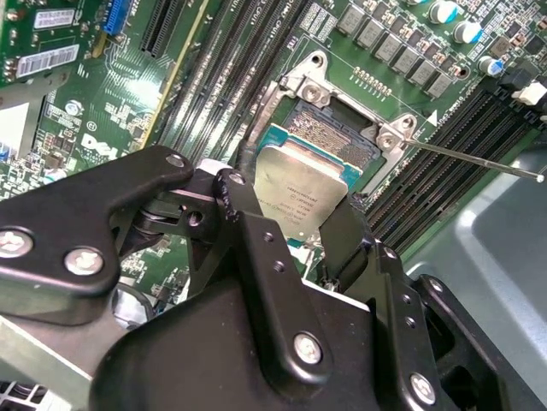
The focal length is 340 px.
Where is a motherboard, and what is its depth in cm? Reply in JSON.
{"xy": [326, 83], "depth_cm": 16.1}
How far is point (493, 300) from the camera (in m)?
0.157
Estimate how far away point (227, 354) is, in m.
0.061
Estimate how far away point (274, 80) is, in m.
0.162
